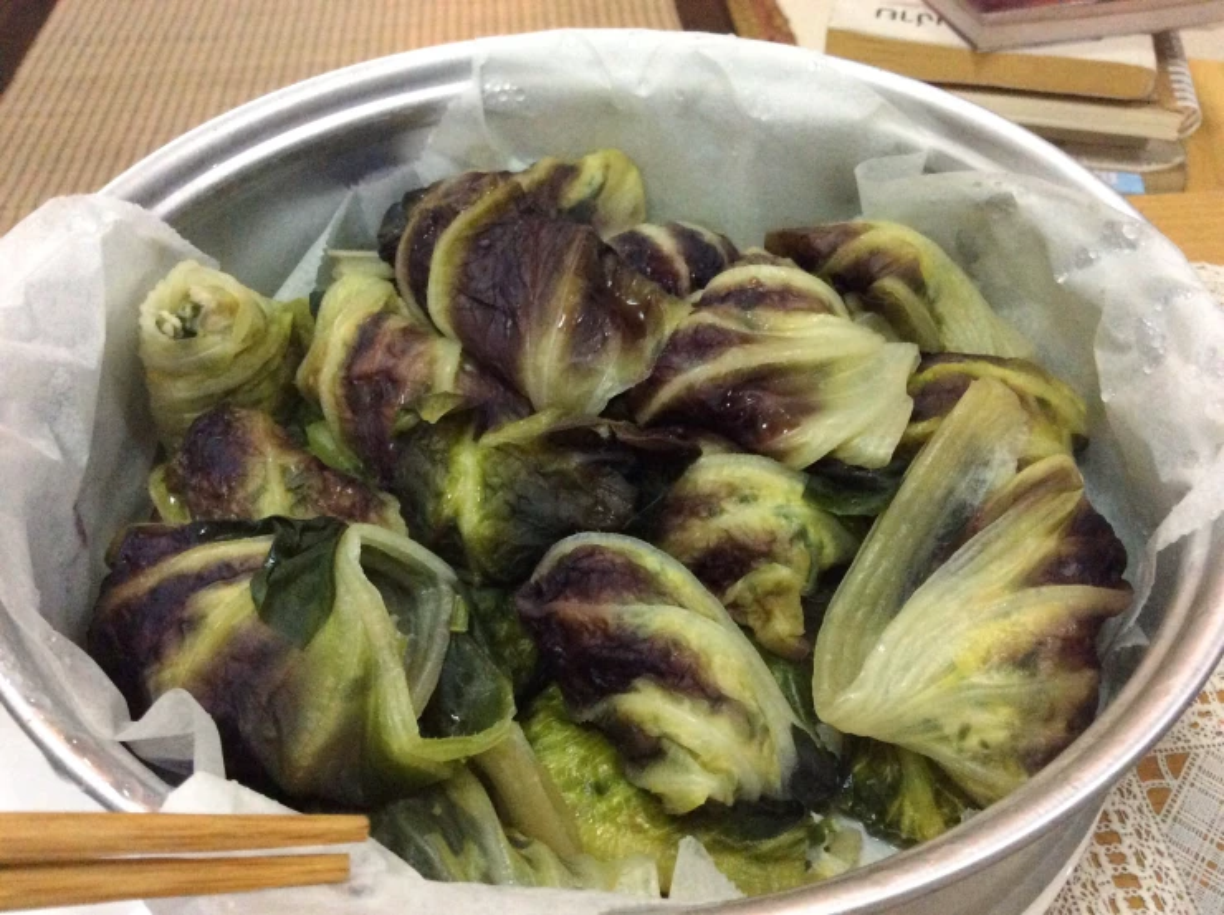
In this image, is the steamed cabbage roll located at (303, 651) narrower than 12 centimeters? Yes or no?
Yes.

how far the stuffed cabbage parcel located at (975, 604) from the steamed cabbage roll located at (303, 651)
13.8 centimeters.

